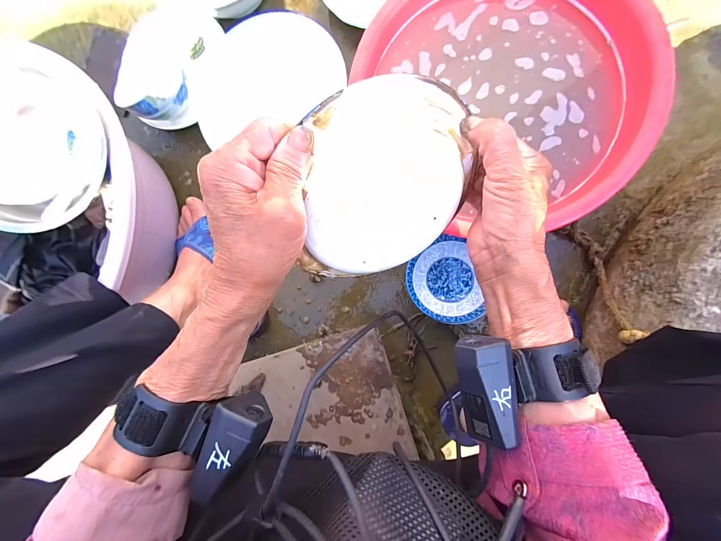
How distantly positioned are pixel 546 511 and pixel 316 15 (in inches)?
26.30

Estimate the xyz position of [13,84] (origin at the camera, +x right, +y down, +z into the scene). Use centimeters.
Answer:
(-40.4, -21.6, 35.7)

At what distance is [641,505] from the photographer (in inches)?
7.05

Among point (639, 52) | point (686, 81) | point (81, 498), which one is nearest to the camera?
point (81, 498)

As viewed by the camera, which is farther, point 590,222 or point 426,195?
point 590,222

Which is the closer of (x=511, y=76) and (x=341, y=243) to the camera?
(x=341, y=243)

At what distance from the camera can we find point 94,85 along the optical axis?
37.0 centimetres

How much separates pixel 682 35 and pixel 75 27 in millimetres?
974

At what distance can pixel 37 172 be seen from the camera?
37.4 centimetres

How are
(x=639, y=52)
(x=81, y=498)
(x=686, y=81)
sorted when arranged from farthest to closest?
(x=686, y=81)
(x=639, y=52)
(x=81, y=498)

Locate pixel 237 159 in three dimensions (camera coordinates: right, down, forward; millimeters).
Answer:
(-67, -60, 166)

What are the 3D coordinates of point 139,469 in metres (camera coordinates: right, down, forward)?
(-0.139, 0.126, 0.194)

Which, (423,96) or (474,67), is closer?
(423,96)

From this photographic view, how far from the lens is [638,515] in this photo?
17.7 centimetres

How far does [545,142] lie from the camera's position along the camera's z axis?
37.7 centimetres

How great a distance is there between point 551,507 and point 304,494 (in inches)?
7.17

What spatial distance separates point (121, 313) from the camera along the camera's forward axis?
1.166ft

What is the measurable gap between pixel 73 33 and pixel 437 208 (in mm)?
769

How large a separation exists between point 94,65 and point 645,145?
865 mm

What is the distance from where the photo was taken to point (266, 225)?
0.161 meters

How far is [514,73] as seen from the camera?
379 millimetres

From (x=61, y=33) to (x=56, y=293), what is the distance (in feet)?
1.889

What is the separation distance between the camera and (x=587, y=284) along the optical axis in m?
0.432
